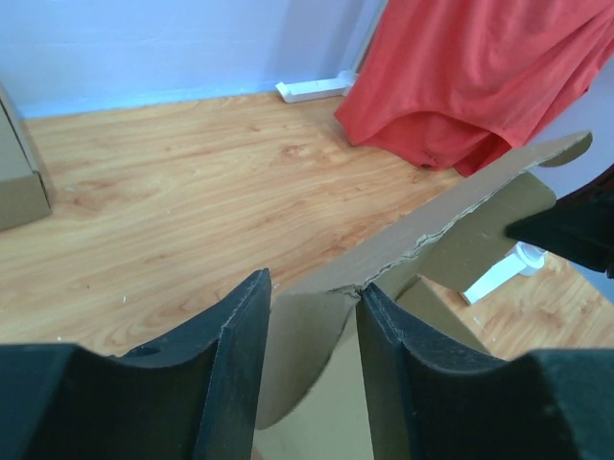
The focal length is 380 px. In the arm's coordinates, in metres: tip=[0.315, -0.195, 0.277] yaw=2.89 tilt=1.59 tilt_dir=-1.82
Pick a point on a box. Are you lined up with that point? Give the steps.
Box: pixel (24, 198)
Where the gripper would land, going straight down: (224, 432)
Error right in the picture ≈ -0.241 m
Error up in the picture ≈ 0.181 m
Picture right, in the arm's axes = (cos(yaw), sin(yaw)) = (cos(2.89), sin(2.89)) = (-0.969, 0.249)
Picture up, in the arm's axes = (-sin(yaw), cos(yaw)) = (-0.249, -0.969)
Move = error right × picture right + error up × picture up = -0.241 × (-0.969, 0.249) + 0.181 × (-0.249, -0.969) = (0.188, -0.235) m
Goal = tip + move = (0.315, -0.195) + (0.188, -0.235) = (0.503, -0.430) m
Distance to move = √(0.188² + (-0.235)²) = 0.301 m
Lined up (within 0.02 m)? 0.301 ≥ 0.02, so no
